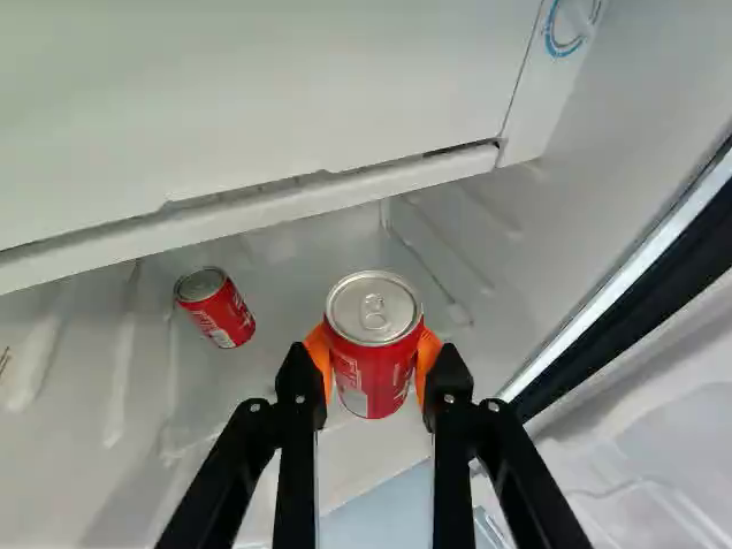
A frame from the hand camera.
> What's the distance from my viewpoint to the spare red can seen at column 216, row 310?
approximately 31.5 cm
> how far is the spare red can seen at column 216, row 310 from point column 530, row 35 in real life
approximately 35.1 cm
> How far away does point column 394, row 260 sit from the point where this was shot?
approximately 48.9 cm
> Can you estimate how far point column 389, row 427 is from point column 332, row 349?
approximately 59.9 cm
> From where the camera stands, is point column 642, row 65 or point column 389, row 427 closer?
point column 642, row 65
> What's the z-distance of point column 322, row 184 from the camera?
approximately 17.0 cm
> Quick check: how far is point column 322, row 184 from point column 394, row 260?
approximately 33.0 cm
